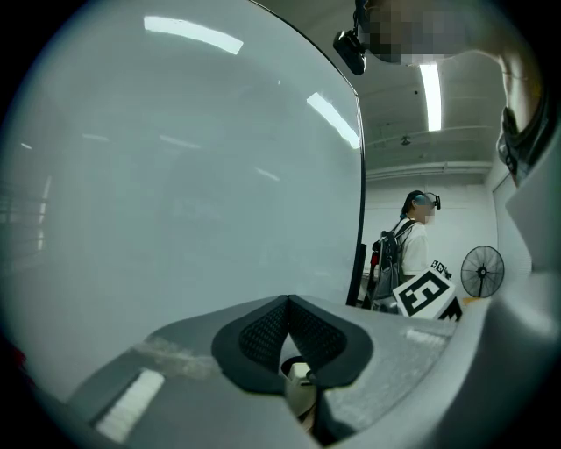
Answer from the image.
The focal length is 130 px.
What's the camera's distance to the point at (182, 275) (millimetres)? Depth: 90 millimetres.
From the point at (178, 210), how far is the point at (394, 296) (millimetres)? It comes to 256 millimetres.
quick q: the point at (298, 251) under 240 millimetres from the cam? yes
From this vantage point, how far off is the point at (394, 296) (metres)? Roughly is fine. Looks like 0.13 metres.
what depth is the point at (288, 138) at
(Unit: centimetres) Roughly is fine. 15 centimetres from the camera.
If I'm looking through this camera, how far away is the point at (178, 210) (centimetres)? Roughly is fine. Around 9 centimetres.
